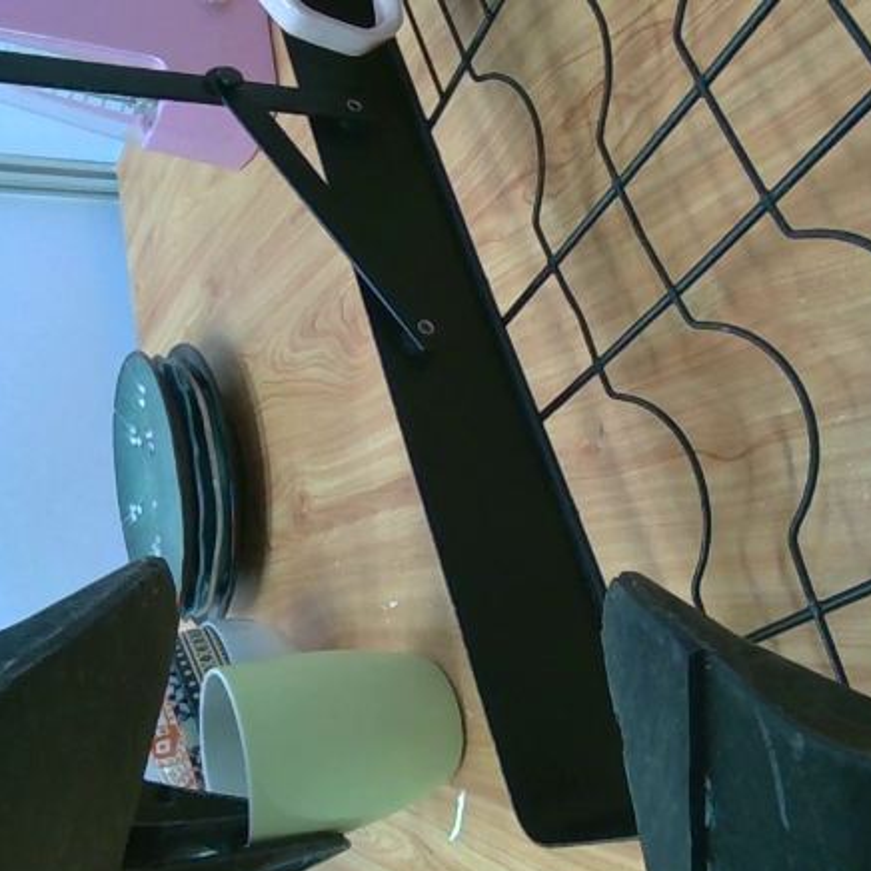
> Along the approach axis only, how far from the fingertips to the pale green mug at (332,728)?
about 6.4 cm
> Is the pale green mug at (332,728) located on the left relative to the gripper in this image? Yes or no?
yes
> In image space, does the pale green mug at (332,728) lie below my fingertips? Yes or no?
yes
